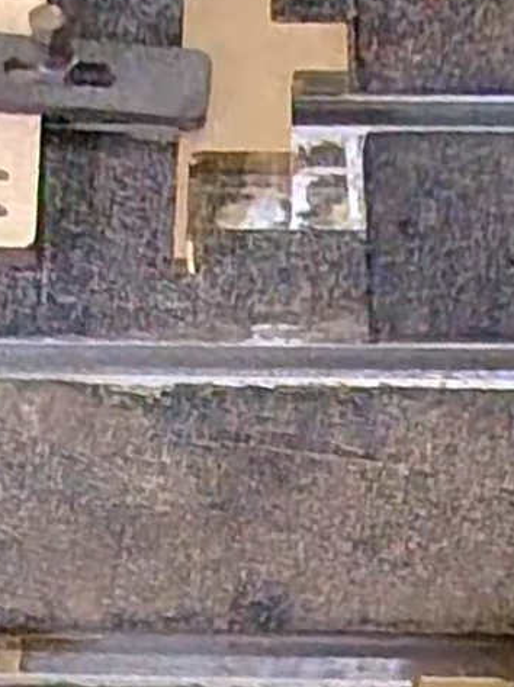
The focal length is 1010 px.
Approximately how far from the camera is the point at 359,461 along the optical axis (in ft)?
1.06

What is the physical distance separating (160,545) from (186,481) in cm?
2.3

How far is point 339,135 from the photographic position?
1.246 feet

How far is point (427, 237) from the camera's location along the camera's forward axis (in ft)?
1.17

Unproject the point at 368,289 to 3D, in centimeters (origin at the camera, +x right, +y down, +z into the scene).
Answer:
(3.8, -1.8, 35.2)

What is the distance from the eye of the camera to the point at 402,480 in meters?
0.32

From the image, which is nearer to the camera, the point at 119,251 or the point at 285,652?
the point at 285,652

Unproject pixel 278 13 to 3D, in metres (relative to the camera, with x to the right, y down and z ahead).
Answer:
(0.008, -0.123, 0.401)

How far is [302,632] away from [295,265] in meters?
0.13

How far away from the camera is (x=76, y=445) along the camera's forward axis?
32.4 centimetres

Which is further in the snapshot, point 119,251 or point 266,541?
point 119,251

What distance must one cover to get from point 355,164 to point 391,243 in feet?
0.12

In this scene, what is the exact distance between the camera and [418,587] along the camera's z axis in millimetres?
303

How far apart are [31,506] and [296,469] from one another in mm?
86

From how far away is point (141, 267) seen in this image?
357mm

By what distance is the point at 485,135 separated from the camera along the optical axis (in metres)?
0.37

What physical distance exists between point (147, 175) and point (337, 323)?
8.9 centimetres

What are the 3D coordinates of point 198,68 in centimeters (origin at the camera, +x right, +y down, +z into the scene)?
(-2.1, -9.5, 37.0)

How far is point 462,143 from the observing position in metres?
0.37

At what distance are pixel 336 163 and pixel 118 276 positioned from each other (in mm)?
89
